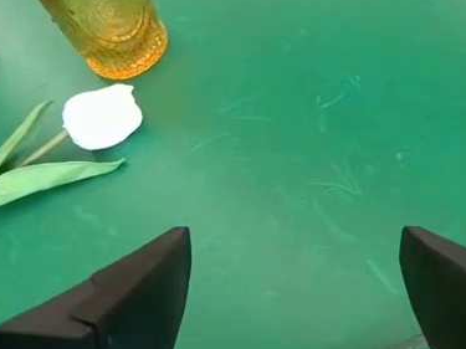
1. In this image, is the white bud at (101, 117) narrower than 3 cm? (yes/no)
No.
2. How far is the yellow vase at (93, 6) from where the picture was taken?
About 23.2 cm.
